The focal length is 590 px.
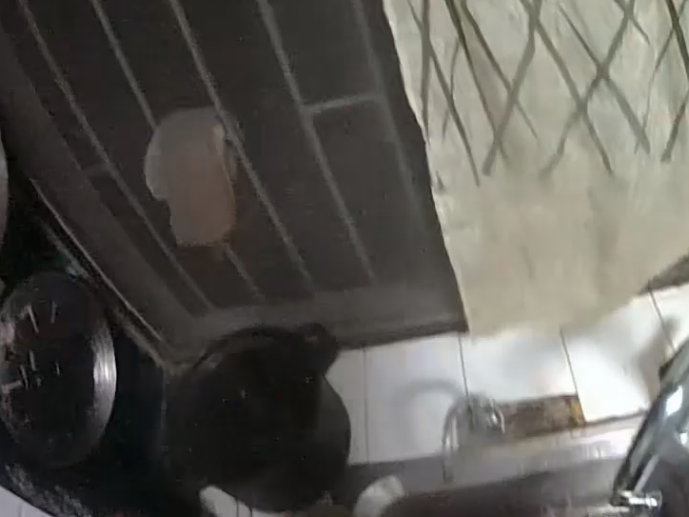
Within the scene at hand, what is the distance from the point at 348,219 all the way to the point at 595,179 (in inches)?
14.79

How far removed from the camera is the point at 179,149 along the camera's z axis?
76.5 cm

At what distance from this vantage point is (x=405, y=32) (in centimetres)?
46.1

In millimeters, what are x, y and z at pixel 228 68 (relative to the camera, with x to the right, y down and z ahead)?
(-155, -227, 701)

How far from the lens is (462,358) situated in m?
0.83

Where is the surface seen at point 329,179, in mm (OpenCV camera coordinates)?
(-22, -106, 803)

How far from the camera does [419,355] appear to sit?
2.833 feet

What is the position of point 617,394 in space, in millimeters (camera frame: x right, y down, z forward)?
(358, 193, 721)

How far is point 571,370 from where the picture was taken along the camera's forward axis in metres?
0.77

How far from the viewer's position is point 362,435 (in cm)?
82.2

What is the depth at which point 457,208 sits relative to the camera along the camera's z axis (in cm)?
59.8

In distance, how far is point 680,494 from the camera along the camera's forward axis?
640 mm

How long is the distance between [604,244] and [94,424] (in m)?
0.74

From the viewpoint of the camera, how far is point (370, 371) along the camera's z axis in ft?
2.86

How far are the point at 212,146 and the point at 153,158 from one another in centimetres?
9.1
